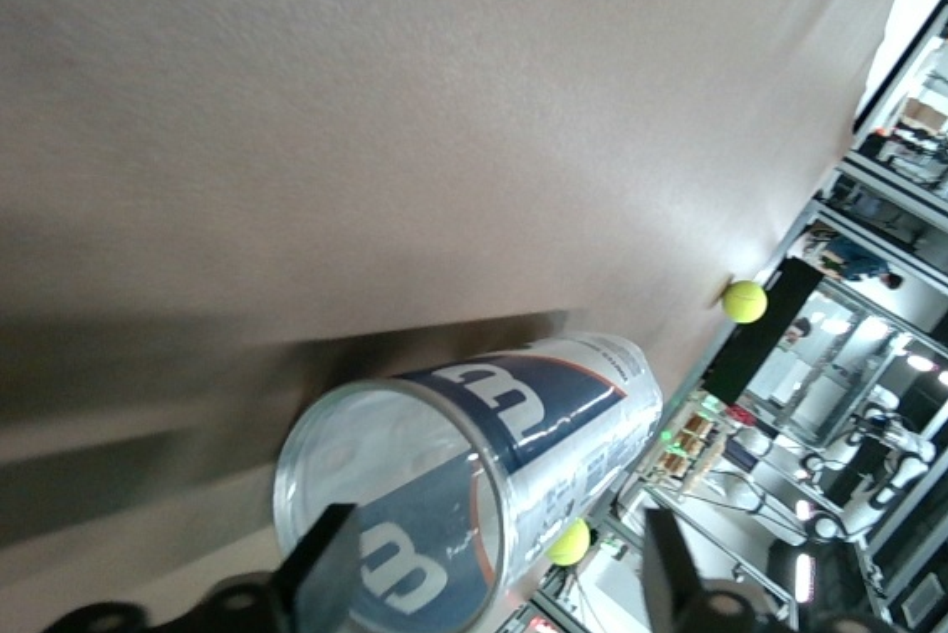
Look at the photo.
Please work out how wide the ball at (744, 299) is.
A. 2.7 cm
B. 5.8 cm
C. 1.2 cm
B. 5.8 cm
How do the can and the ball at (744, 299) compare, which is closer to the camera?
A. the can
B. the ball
A. the can
